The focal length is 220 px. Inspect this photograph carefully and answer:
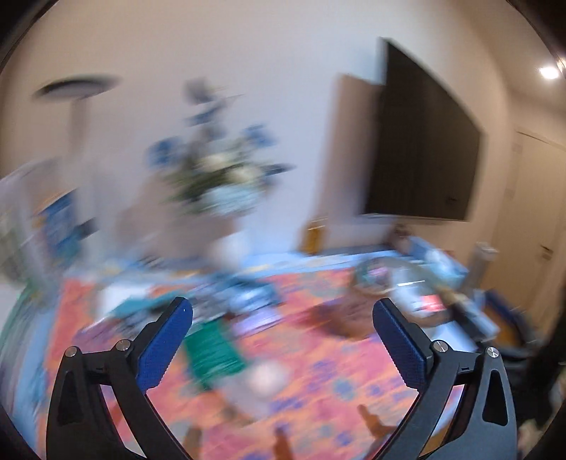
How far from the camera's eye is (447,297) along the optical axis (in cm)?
45.6

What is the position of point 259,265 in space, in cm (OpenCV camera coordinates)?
(-5.6, 7.8, 56.7)

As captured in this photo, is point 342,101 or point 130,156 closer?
point 130,156

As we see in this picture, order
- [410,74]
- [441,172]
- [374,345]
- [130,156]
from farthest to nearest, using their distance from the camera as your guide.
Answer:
[441,172] → [410,74] → [130,156] → [374,345]

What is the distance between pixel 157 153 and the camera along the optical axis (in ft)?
1.135

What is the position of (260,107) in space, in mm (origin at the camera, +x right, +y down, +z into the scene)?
(-49, -301, 446)

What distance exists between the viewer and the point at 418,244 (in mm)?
703

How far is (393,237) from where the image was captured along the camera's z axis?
30.88 inches

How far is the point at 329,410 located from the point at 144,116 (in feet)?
2.124

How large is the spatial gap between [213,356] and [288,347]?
12.9 centimetres

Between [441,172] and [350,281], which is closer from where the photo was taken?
[350,281]

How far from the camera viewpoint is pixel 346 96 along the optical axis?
0.501 metres

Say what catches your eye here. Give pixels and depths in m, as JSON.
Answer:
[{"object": "orange floral tablecloth", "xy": [318, 386], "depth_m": 0.274}]

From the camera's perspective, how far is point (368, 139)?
1.923ft

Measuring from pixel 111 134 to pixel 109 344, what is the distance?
17.11 inches

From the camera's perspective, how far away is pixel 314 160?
1.833 feet

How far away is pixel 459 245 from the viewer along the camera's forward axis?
1260 mm

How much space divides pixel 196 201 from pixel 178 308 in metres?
0.359
